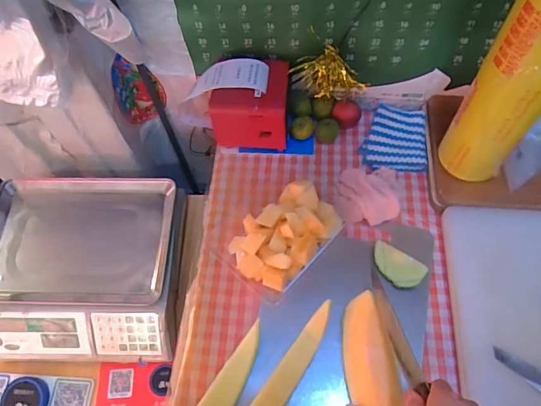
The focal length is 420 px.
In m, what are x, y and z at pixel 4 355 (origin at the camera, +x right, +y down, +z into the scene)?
(-0.472, 0.270, 0.746)

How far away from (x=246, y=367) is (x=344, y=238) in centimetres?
24.8

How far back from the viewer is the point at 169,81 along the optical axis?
2.559 feet

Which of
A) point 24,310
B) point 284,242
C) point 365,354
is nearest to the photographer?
point 365,354

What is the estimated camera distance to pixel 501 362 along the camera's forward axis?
55.1 cm

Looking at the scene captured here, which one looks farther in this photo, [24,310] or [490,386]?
[24,310]

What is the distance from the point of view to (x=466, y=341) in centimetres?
57.5

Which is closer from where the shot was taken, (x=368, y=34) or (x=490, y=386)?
(x=490, y=386)

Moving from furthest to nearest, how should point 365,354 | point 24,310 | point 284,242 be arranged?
1. point 24,310
2. point 284,242
3. point 365,354

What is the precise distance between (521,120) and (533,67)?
0.279ft

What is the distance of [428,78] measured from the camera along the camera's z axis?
2.420 feet

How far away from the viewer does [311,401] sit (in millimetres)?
562

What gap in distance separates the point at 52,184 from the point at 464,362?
74.0 cm

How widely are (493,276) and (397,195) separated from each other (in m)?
0.182

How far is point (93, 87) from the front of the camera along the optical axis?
66.8 cm

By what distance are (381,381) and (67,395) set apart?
55.4 centimetres

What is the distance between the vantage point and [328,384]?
1.865ft

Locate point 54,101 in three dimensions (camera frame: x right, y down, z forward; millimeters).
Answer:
(-308, -145, 598)

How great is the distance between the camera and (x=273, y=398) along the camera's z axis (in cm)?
56.0

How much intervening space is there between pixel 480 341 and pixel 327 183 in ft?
1.073

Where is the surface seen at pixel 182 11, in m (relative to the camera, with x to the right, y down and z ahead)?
(-0.136, -0.299, 0.654)

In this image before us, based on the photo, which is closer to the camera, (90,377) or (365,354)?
(365,354)

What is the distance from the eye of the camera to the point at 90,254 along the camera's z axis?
739 millimetres
